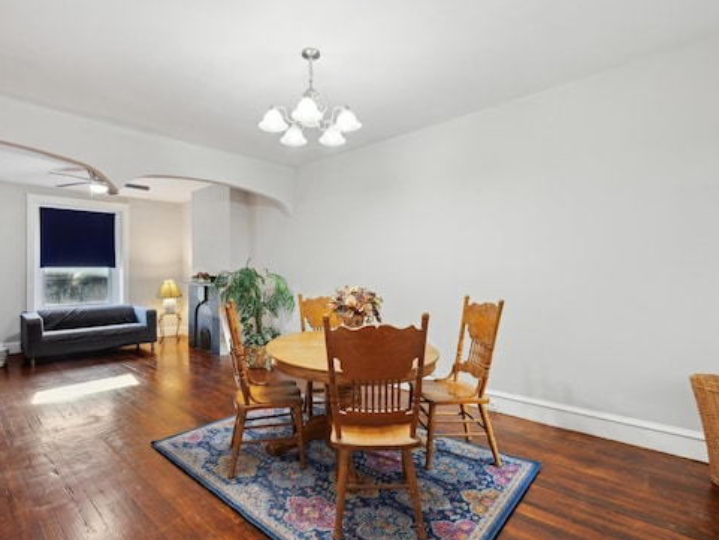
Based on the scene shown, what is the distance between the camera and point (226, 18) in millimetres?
2195

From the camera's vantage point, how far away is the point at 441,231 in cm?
393

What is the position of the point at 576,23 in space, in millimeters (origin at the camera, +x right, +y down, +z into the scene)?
(1255, -1445, 2469)

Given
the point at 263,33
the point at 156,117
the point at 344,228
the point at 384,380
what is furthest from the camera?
the point at 344,228

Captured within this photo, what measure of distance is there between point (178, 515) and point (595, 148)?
3.68 m

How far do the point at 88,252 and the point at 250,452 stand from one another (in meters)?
5.45

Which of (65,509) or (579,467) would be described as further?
(579,467)

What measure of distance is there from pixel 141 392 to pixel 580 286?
13.7 feet

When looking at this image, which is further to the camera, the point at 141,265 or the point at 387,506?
the point at 141,265

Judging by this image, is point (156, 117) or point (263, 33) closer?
point (263, 33)

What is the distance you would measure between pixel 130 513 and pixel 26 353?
170 inches

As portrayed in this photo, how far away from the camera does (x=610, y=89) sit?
308cm

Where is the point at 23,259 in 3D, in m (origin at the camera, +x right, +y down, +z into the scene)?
(-5.14, -0.16, 5.53)

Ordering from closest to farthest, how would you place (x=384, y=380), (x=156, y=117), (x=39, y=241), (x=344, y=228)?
1. (x=384, y=380)
2. (x=156, y=117)
3. (x=344, y=228)
4. (x=39, y=241)

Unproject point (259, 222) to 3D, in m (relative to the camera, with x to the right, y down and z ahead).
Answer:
(-1.56, -0.73, 5.90)

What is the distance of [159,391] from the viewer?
3887 millimetres

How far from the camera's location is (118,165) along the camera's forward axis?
11.9ft

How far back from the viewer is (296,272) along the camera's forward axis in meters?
5.32

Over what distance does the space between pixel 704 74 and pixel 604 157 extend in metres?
0.68

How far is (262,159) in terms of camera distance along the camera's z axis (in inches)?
196

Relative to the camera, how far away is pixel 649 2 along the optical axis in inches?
92.0

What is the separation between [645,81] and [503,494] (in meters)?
2.90

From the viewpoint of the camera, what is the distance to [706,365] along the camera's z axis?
8.95 ft
